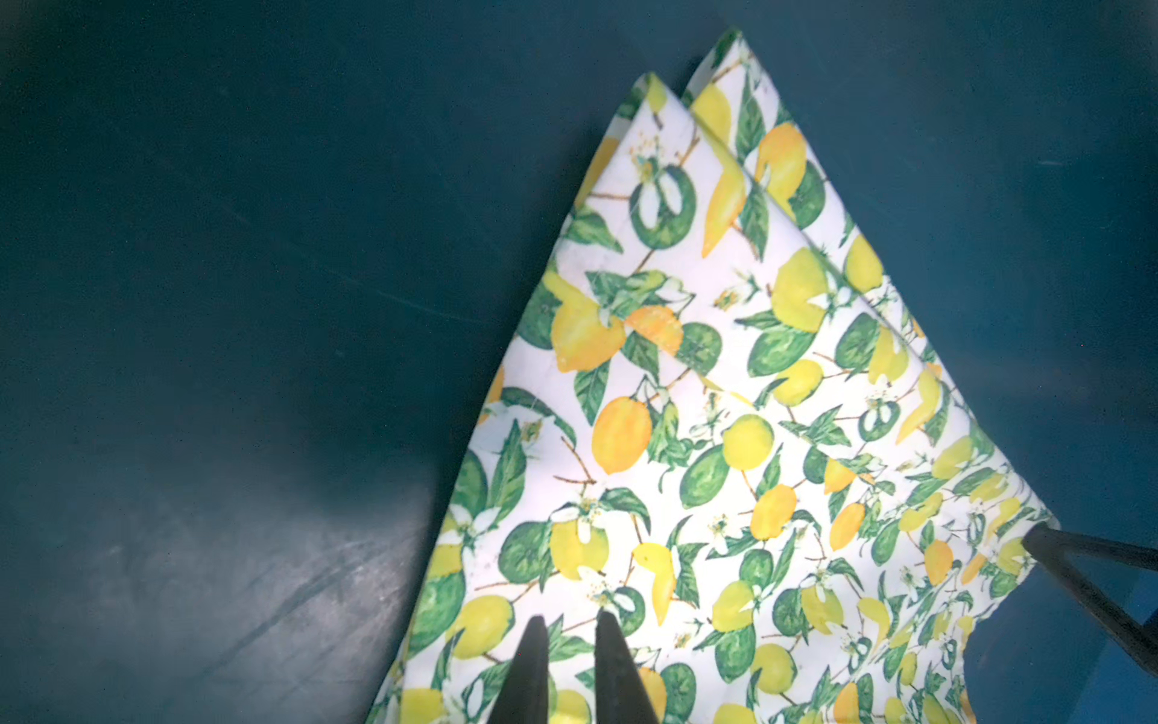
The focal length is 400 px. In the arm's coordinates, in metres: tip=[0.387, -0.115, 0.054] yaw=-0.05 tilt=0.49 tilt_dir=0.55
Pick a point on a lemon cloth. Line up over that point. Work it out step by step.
Lemon cloth: pixel (733, 471)
Going straight down, the gripper lands at: (533, 553)
Offset right in the image ~ 0.077 m
Offset up in the image ~ 0.010 m
Image right, in the arm's axes = (cos(yaw), sin(yaw)) = (cos(-0.05), sin(-0.05)) = (0.999, -0.050)
Image up, in the arm's axes = (-sin(yaw), cos(yaw)) = (0.050, 0.999)
Move = offset right * image right + offset up * image up = 0.077 * (0.999, -0.050) + 0.010 * (0.050, 0.999) = (0.077, 0.006) m
Target = tip + move = (0.387, -0.115) + (0.077, 0.006) = (0.464, -0.109) m
Length of the move = sqrt(0.077**2 + 0.006**2) = 0.077 m
Already lined up (within 0.02 m)? 0.077 >= 0.02, so no
